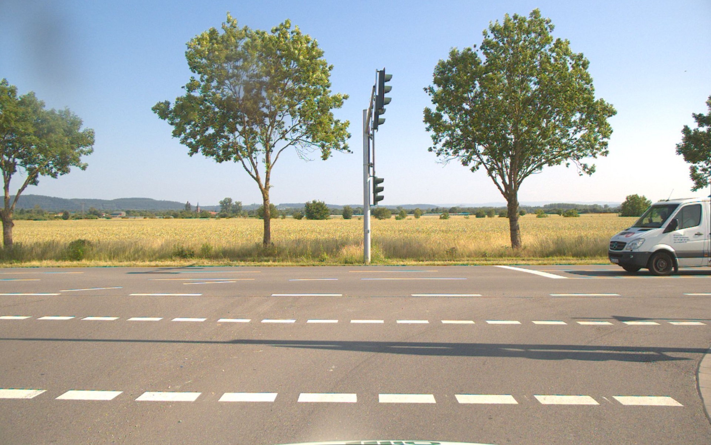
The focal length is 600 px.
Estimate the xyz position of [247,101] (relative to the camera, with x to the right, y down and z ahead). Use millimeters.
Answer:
(-6341, -6201, 33213)

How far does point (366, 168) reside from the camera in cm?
2502

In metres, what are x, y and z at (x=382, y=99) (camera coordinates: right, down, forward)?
(0.67, -3.62, 19.00)

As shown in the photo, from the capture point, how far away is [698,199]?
711 inches

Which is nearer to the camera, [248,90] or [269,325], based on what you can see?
[269,325]

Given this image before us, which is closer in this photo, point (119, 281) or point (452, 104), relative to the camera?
point (119, 281)

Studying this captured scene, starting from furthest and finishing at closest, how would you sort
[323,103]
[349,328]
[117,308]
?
1. [323,103]
2. [117,308]
3. [349,328]

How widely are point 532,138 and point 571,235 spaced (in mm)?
9846

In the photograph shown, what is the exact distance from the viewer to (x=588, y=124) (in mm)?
32437

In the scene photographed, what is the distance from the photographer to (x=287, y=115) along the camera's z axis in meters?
33.2

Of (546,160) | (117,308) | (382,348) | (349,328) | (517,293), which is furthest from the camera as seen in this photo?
(546,160)

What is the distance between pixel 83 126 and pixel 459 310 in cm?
3277

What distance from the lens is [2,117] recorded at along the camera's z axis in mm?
30914

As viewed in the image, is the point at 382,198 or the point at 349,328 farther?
the point at 382,198

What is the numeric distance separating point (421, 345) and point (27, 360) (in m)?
4.44

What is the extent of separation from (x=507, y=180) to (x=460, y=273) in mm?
16583

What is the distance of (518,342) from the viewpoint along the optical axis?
298 inches

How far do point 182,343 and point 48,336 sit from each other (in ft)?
6.41

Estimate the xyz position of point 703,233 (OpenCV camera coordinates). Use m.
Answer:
(10.26, 0.42, 17.93)

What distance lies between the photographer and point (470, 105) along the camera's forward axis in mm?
33115

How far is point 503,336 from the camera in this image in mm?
7999

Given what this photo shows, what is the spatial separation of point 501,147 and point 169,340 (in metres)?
27.9

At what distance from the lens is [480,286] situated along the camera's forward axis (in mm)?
14718
